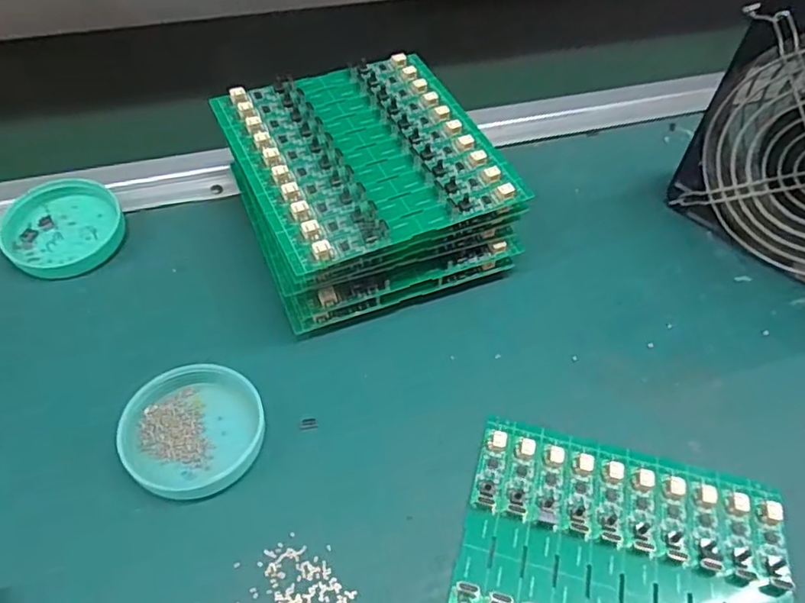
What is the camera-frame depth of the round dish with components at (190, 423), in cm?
29.1
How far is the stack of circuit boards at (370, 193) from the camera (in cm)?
36.2
